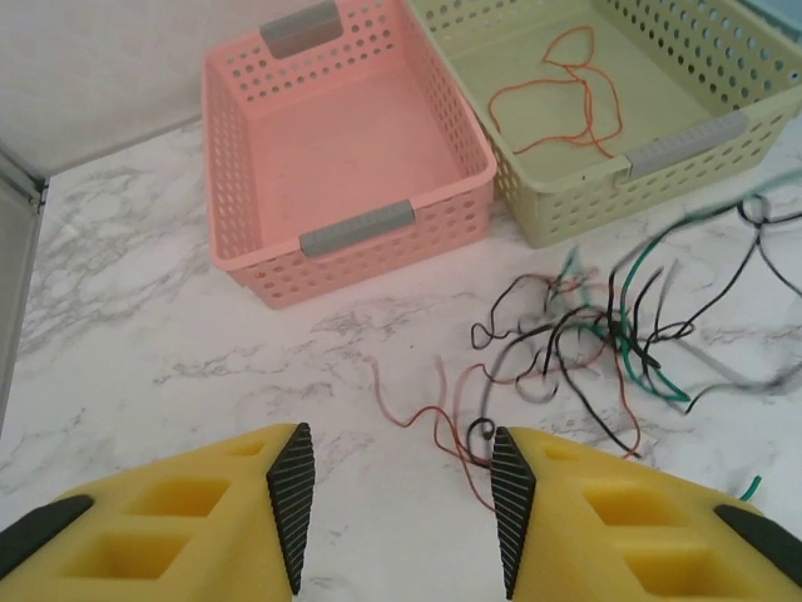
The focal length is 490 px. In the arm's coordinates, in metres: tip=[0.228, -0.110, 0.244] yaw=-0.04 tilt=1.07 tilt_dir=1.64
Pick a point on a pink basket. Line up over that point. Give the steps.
Pink basket: at (352, 163)
Going straight down, the gripper lands at: (481, 552)
Offset right in the picture ≈ -0.100 m
Offset up in the picture ≈ 0.335 m
Picture right, in the arm's axes = (cos(yaw), sin(yaw)) = (cos(-0.04), sin(-0.04)) = (0.999, -0.040)
Picture up, in the arm's axes = (-sin(yaw), cos(yaw)) = (0.040, 0.999)
Move = offset right × picture right + offset up × picture up = -0.100 × (0.999, -0.040) + 0.335 × (0.040, 0.999) = (-0.087, 0.339) m
New position = tip + move = (0.228, -0.110) + (-0.087, 0.339) = (0.141, 0.229) m
Length of the move = √((-0.087)² + 0.339²) = 0.350 m
Lined up before moving (within 0.02 m)? 0.350 ≥ 0.02, so no
